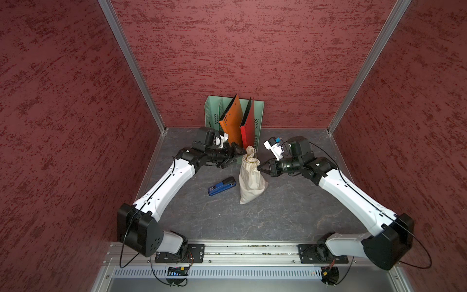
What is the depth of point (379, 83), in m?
0.849
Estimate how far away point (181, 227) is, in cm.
82.4
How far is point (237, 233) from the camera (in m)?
0.808
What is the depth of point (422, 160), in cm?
65.1
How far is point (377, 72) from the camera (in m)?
0.860
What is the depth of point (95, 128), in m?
0.686
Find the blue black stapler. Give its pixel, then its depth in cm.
(229, 182), 94.0 cm
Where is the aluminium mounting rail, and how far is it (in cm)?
(212, 253), 77.0 cm
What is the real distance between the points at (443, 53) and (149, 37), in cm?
113.5
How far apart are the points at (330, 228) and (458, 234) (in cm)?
39.3
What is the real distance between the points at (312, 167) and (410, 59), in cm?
63.1
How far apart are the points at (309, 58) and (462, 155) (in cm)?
67.1
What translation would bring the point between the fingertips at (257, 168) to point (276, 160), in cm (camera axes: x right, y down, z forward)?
6.5, -4.0, -7.3
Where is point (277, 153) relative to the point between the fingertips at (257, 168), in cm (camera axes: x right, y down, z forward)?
6.9, -6.4, -5.7
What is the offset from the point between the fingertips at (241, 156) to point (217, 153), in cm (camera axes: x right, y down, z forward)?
-9.0, -1.8, -9.9
